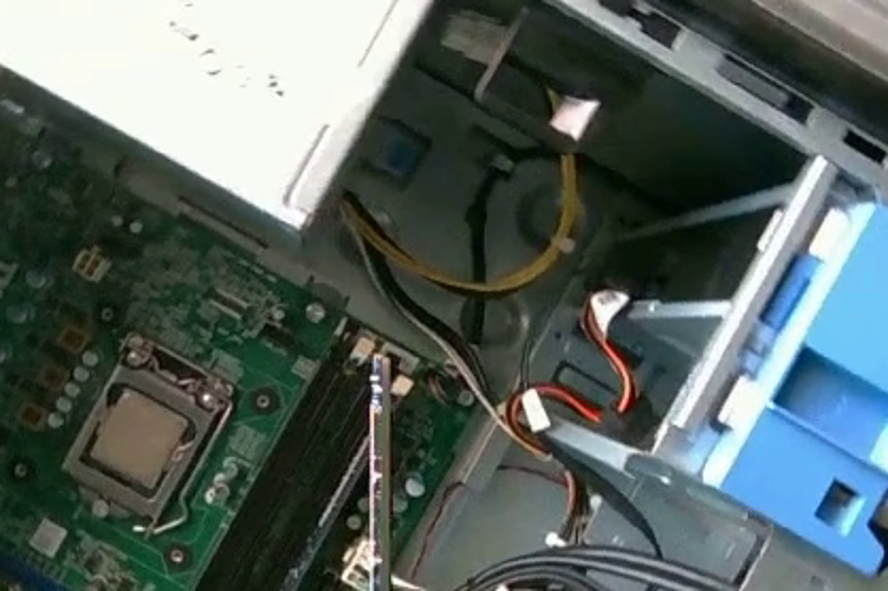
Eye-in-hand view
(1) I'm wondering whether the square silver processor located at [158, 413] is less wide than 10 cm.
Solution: yes
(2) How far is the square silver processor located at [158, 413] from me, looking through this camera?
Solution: 34.9 cm
